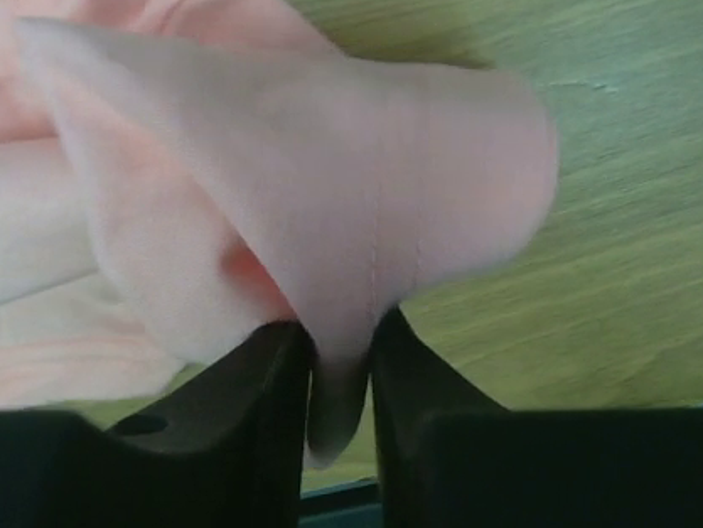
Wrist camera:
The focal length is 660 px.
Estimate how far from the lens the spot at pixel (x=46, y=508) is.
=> Seen from the camera, the spot at pixel (x=46, y=508) lies at a depth of 1.4in.
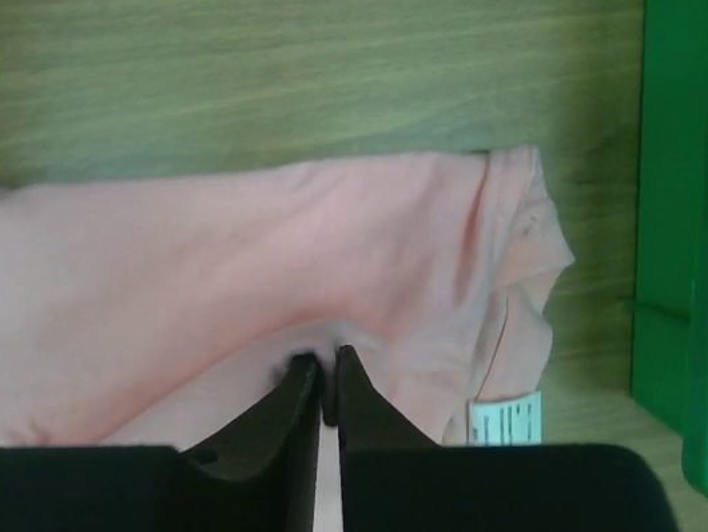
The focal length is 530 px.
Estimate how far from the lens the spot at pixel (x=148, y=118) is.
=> Seen from the camera, the spot at pixel (x=148, y=118) lies at a depth of 7.4in.
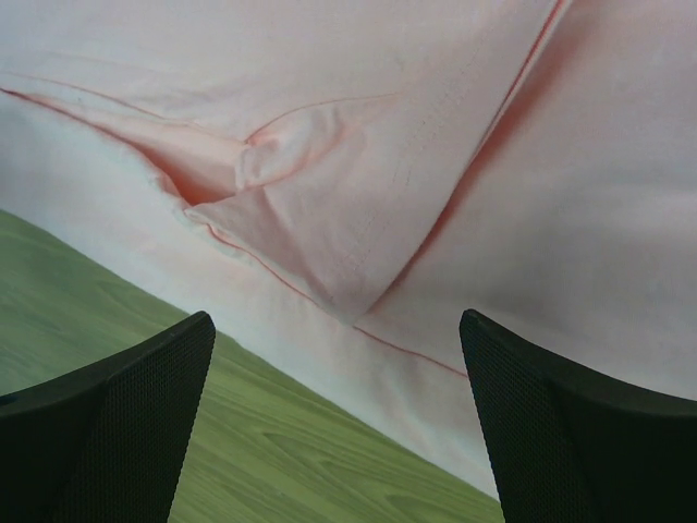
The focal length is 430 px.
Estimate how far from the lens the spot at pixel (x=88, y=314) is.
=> Seen from the camera, the spot at pixel (x=88, y=314) lies at a depth of 13.8in.
